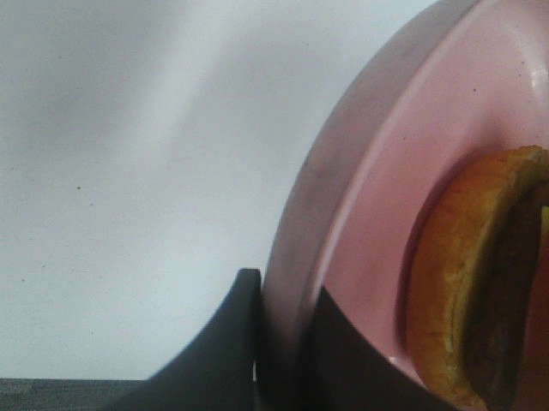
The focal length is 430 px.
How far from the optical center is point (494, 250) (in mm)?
140

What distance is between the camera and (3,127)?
19.5 cm

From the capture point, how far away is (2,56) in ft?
0.618

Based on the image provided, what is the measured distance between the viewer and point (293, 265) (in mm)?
88

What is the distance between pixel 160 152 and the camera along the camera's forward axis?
24.9cm

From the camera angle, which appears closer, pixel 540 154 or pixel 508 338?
pixel 508 338

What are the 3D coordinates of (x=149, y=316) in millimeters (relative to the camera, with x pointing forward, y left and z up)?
(267, 77, -78)

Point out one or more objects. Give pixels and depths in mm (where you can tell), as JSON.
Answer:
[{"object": "burger", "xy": [472, 283], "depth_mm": 137}, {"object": "pink plate", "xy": [377, 171]}]

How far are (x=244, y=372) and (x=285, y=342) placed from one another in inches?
0.68

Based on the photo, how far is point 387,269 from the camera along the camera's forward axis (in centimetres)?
14.4

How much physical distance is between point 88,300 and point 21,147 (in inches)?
3.59

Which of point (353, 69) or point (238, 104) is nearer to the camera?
point (238, 104)

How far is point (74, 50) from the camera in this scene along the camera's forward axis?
207 millimetres

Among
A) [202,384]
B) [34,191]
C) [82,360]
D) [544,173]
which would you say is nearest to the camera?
[202,384]

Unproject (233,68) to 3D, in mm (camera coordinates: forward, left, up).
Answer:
(267, 26, 76)

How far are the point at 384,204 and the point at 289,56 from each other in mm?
191

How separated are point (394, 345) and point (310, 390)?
3.32 inches

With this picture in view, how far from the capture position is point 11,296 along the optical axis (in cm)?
21.3
